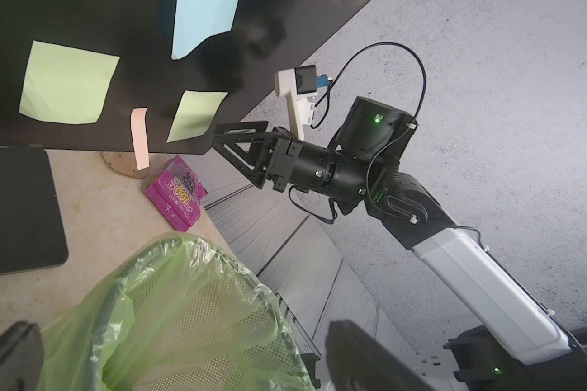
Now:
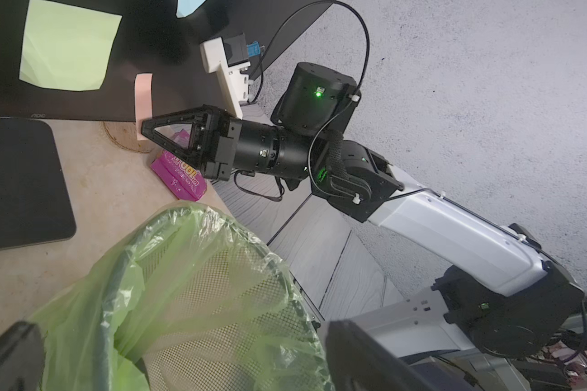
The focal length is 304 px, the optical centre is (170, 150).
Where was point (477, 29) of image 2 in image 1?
[456, 69]
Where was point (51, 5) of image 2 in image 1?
[53, 47]
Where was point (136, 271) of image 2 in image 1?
[127, 304]
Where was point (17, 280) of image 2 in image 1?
[7, 308]
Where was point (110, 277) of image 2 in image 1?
[100, 310]
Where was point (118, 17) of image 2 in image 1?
[116, 58]
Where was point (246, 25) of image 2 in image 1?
[237, 65]
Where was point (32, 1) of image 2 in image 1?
[35, 44]
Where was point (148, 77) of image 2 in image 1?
[142, 111]
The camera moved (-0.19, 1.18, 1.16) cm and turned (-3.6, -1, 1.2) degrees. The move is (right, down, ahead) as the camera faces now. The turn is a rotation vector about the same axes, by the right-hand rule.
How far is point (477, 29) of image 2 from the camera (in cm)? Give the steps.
In image 1: (456, 69)
Lens distortion: small, but non-square pixels can throw off triangulation
Estimated depth ~ 54.7 cm
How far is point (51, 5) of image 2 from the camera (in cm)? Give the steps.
In image 1: (53, 47)
Lens distortion: small, but non-square pixels can throw off triangulation
Estimated depth ~ 22.9 cm
